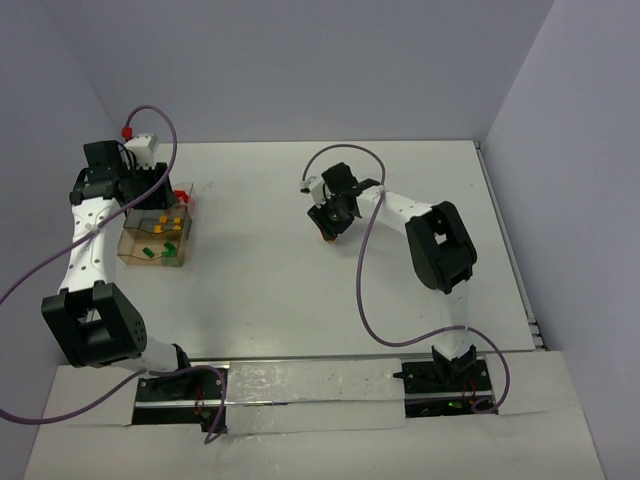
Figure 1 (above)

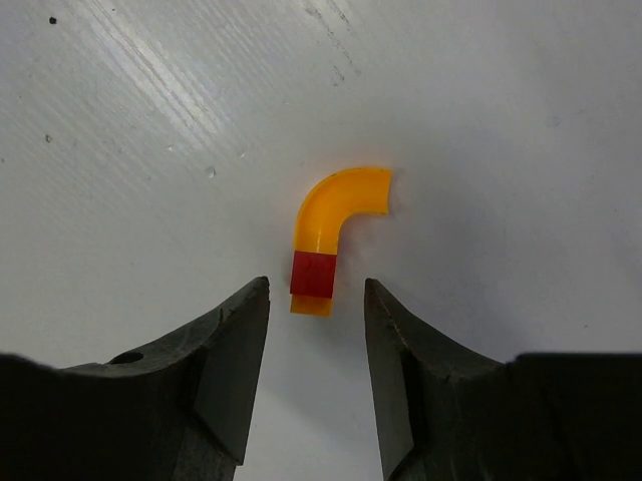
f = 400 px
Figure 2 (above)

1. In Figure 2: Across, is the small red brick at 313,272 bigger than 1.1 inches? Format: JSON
{"result": false}
